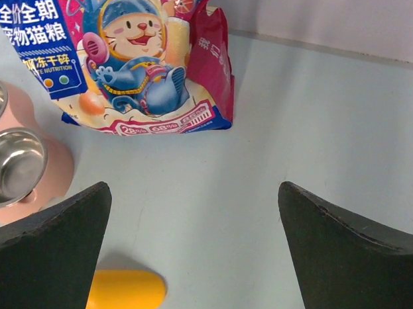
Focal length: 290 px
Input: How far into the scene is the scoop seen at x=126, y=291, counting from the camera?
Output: 14.4 in
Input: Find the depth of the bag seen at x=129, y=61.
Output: 13.4 in
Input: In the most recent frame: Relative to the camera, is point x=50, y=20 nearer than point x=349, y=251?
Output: no
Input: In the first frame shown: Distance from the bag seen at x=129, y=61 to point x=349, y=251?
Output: 12.7 in
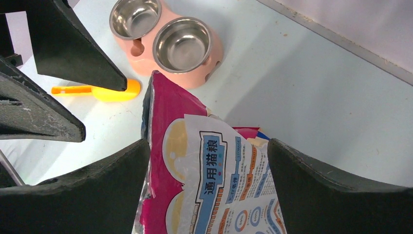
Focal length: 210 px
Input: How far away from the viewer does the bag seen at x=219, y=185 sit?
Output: 7.8 in
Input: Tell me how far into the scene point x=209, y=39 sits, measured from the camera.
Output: 17.3 in
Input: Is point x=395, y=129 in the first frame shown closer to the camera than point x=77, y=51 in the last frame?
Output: no
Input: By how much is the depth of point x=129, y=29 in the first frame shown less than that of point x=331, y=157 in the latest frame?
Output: 2.8 in
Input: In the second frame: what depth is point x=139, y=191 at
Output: 5.1 in
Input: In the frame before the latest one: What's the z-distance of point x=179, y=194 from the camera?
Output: 17.3 in
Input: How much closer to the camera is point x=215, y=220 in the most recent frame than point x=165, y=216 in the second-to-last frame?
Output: 8.8 in
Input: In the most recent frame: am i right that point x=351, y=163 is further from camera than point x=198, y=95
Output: no
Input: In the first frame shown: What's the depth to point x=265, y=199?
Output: 16.9 in
